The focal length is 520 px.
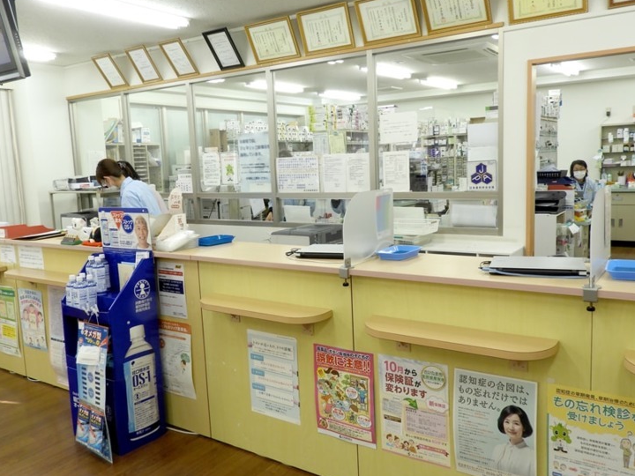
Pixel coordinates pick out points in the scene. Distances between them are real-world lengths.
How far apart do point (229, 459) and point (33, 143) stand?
16.2 feet

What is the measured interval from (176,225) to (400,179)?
208cm

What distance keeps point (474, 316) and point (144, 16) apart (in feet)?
12.3

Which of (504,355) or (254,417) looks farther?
(254,417)

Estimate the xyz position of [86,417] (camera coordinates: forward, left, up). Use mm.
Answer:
(2782, 1243, -966)

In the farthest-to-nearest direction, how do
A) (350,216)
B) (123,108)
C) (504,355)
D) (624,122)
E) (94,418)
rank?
(624,122), (123,108), (94,418), (350,216), (504,355)

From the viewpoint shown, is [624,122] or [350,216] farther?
[624,122]

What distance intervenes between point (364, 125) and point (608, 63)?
6273mm

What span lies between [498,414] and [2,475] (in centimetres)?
245

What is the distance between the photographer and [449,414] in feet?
7.00

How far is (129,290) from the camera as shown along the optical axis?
2.76 m

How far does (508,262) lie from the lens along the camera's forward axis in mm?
2092

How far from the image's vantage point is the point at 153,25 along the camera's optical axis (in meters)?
4.63

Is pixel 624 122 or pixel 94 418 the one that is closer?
pixel 94 418

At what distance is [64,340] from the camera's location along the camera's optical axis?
300 cm

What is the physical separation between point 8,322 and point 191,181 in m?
2.36

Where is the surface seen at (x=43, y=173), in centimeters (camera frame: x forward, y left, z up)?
(617, 329, 78)

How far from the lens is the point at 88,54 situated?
577 centimetres

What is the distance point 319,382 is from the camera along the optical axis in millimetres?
2449

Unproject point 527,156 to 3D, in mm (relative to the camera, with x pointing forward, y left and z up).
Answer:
(3762, -1500, 583)

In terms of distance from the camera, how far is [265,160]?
201 inches

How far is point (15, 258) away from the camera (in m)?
3.83

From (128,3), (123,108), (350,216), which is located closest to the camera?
(350,216)
